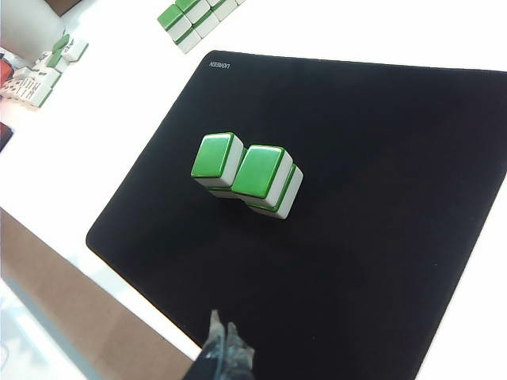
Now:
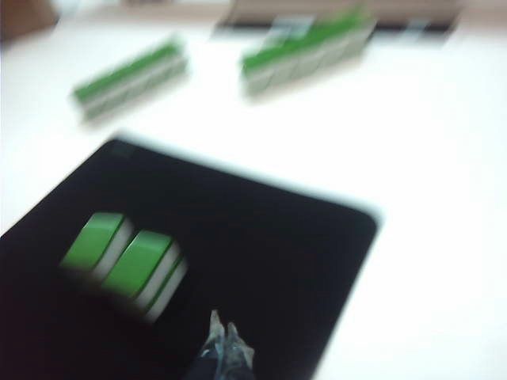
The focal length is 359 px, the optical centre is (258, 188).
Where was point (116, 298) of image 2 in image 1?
[239, 210]
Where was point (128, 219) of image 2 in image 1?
[237, 137]
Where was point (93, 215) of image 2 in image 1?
[205, 138]
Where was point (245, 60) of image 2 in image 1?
out of view
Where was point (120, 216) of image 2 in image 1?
[228, 135]
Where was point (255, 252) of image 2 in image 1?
[374, 151]
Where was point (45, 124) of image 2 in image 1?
[145, 56]
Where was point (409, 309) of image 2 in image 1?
out of view
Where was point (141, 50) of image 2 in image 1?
out of view
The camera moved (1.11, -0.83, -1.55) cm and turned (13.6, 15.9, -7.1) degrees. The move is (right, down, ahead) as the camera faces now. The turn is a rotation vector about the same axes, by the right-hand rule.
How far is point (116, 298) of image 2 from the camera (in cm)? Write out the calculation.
Same point in image 1: (239, 210)
Lens distortion: small
Corrected for the turn = (239, 210) rotated by (-13.6, -15.9, 7.1) degrees = (123, 293)
Shift in x = 123 - 116 = 7 px, too small to triangulate
Depth ≈ 31.1 cm
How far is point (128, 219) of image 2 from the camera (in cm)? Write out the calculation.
Same point in image 1: (237, 137)
Lens distortion: small
Corrected for the turn = (237, 137) rotated by (-13.6, -15.9, 7.1) degrees = (134, 214)
Shift in x = 134 - 128 = 6 px, too small to triangulate
Depth ≈ 37.1 cm
